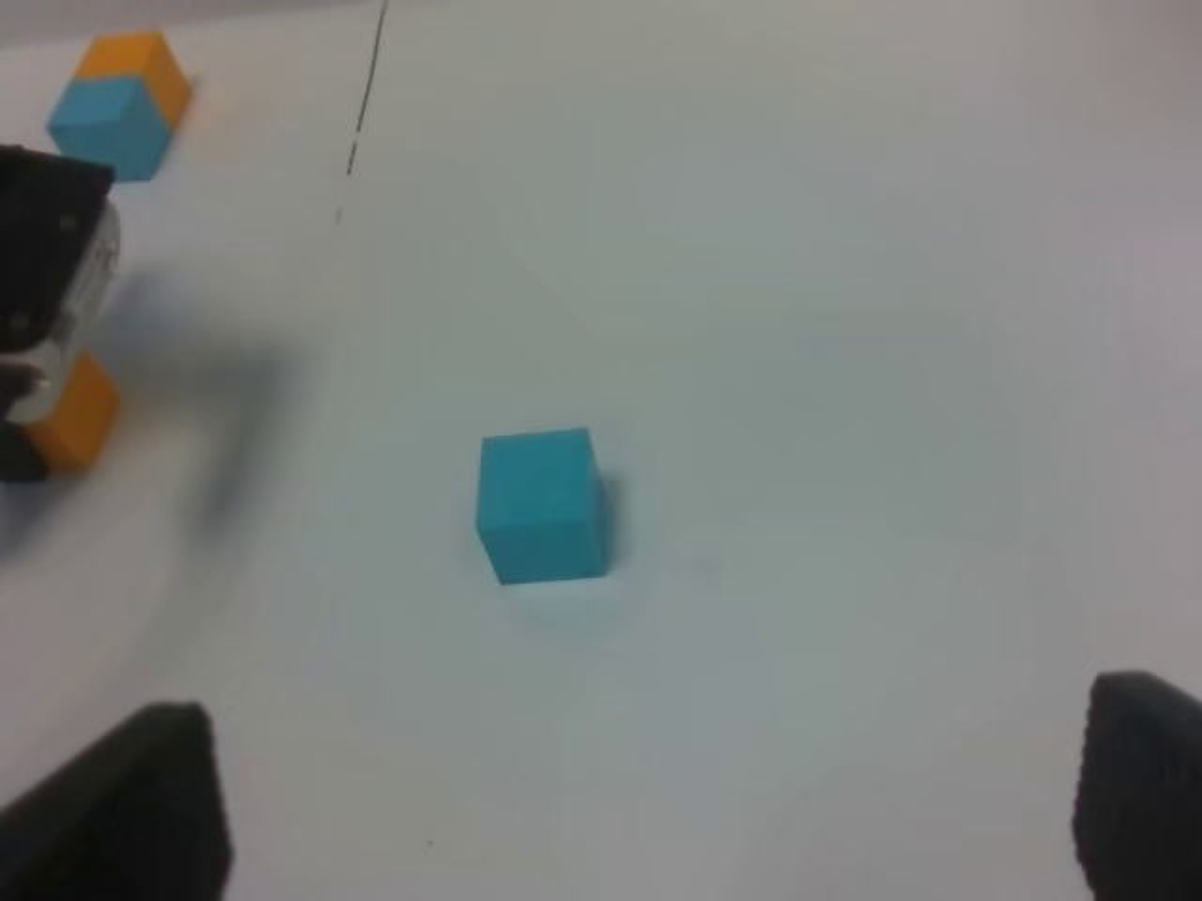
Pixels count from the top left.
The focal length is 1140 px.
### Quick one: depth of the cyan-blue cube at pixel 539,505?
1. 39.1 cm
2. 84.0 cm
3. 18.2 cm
1

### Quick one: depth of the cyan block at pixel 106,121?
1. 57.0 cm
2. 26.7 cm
1

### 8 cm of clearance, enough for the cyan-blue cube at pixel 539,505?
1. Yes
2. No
1

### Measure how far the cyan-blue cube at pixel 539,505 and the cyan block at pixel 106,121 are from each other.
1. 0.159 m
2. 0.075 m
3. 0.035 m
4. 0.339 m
4

